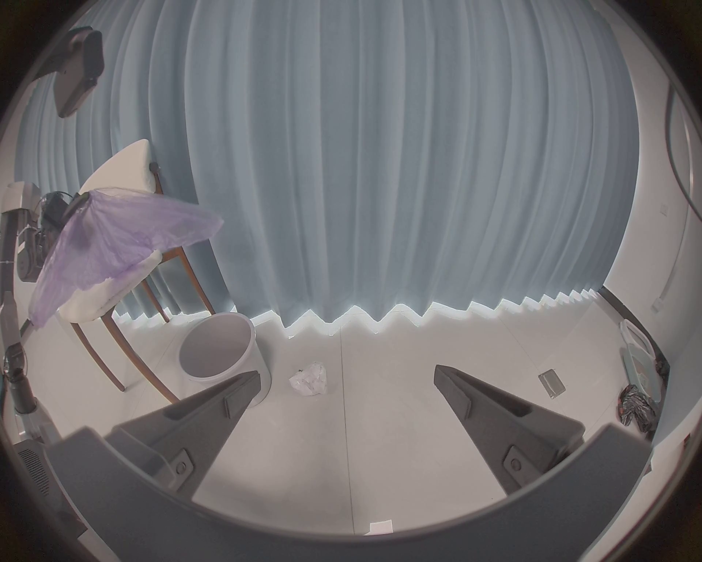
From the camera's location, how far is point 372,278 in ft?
2.287

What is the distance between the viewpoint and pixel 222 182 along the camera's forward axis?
1.558 feet

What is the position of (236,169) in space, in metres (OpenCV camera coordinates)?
(-0.346, -0.340, 0.470)

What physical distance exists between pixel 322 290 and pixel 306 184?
36.4 centimetres

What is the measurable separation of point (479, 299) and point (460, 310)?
0.367 ft

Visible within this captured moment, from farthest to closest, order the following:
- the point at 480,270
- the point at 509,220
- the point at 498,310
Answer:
1. the point at 498,310
2. the point at 480,270
3. the point at 509,220

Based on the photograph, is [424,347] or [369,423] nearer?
[369,423]

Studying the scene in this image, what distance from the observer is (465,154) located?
427 millimetres

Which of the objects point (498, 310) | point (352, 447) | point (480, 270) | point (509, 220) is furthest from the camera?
point (498, 310)

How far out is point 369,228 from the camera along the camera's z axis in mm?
595

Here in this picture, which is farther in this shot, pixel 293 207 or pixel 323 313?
pixel 323 313

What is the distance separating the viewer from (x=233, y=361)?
553mm

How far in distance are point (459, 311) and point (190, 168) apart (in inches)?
49.37

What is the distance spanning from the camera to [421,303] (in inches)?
30.97

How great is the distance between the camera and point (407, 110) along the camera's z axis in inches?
14.88

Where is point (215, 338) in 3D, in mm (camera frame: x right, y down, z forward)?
(-424, 177, 509)

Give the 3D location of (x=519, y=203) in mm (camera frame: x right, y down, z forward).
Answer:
(591, -274, 501)

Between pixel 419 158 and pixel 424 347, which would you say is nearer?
pixel 419 158

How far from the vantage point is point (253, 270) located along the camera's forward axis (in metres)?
0.684

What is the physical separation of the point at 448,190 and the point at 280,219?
1.695 ft

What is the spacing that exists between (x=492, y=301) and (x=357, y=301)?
64.8 cm

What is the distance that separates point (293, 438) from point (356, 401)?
22.1 cm

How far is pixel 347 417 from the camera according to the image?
1.640 ft
